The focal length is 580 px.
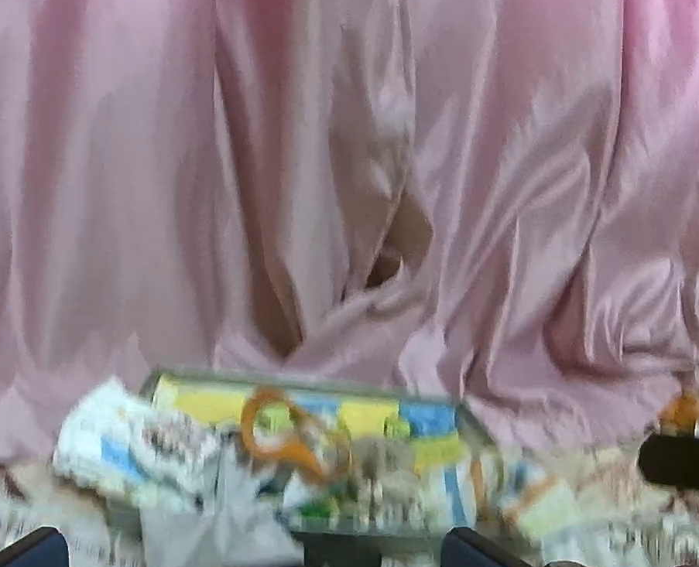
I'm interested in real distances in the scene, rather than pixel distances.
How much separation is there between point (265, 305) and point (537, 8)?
552 millimetres

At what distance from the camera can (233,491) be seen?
1.285 ft

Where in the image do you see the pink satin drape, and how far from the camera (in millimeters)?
[92,131], 515 millimeters

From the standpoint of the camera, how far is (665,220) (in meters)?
0.766

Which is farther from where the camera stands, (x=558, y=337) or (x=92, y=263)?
(x=558, y=337)

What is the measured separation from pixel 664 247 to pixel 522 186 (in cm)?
25.1

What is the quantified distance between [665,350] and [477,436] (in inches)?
15.16

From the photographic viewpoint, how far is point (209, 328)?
2.204 feet

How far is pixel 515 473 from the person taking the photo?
43.5cm

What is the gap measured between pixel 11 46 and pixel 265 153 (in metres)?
0.298

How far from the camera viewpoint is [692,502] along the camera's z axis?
57.4 cm

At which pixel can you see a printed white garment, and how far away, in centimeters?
[132, 455], 38.9 centimeters

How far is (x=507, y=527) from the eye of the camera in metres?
0.411

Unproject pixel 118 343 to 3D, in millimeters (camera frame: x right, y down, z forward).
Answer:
(-248, 60, 593)

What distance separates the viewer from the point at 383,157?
639 millimetres

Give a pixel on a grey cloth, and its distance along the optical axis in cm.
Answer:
(210, 541), 32.3 cm

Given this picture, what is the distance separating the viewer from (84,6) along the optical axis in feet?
1.596

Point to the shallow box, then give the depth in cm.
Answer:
(467, 424), 63.0 cm

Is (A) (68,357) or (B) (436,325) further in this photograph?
(B) (436,325)

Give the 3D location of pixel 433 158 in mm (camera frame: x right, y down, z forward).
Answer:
(111, -163, 738)
